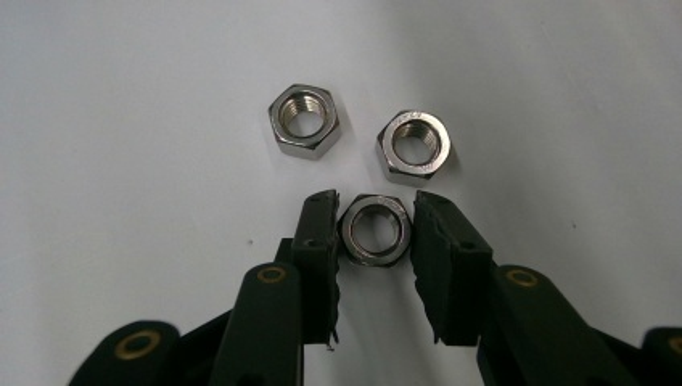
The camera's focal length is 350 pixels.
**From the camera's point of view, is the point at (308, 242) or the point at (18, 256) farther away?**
point at (18, 256)

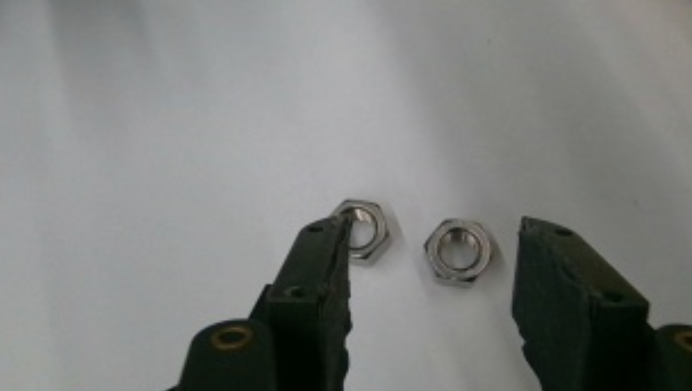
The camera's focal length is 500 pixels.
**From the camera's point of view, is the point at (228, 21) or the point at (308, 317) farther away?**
point at (228, 21)

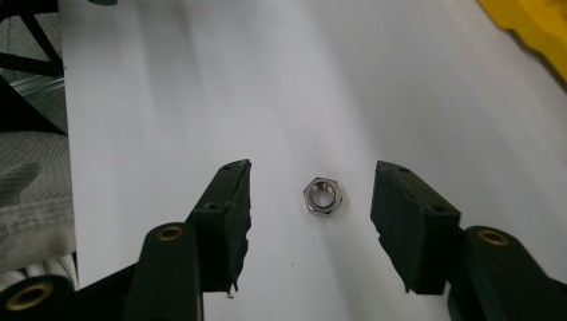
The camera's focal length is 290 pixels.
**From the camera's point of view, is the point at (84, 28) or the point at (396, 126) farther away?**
point at (84, 28)

